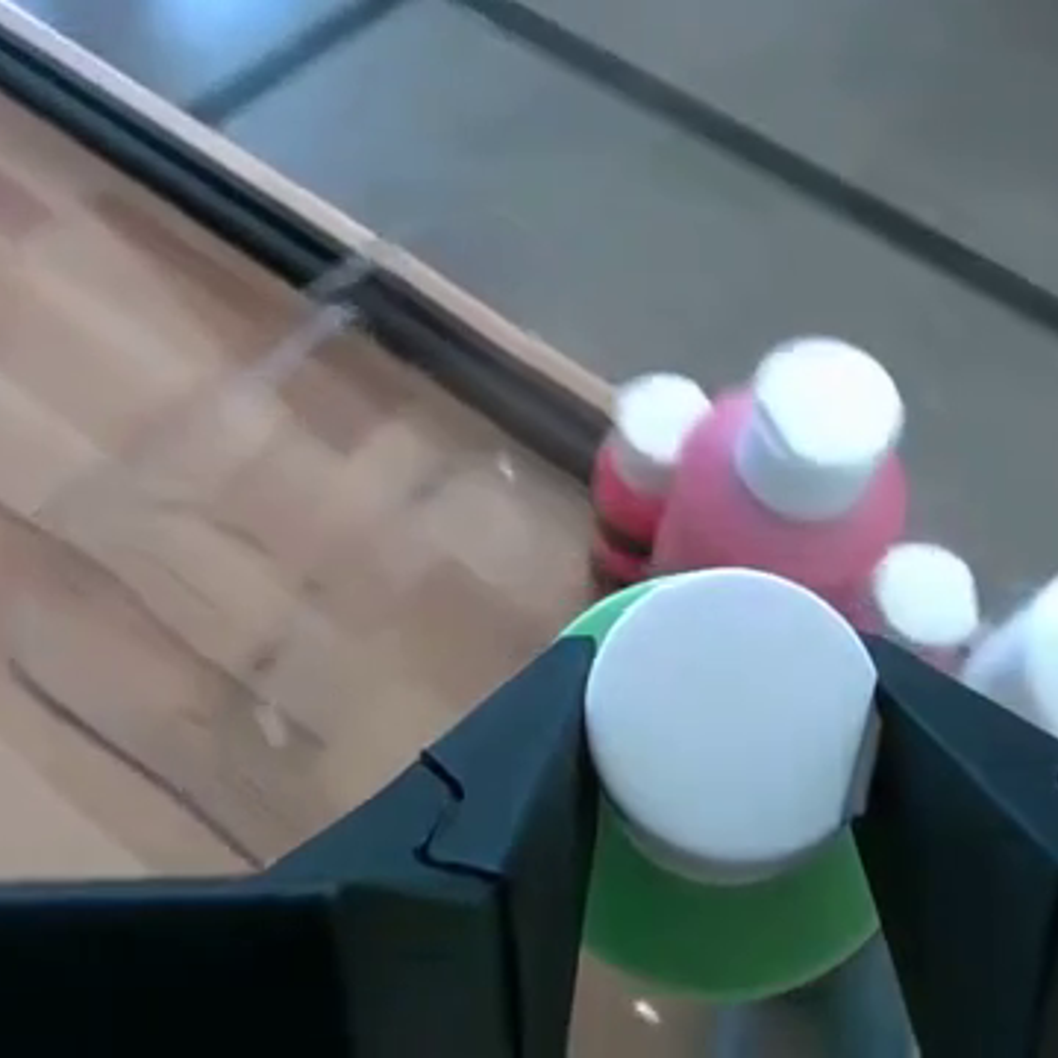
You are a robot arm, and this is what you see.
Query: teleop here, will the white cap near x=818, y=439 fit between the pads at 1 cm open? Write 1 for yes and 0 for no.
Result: 0
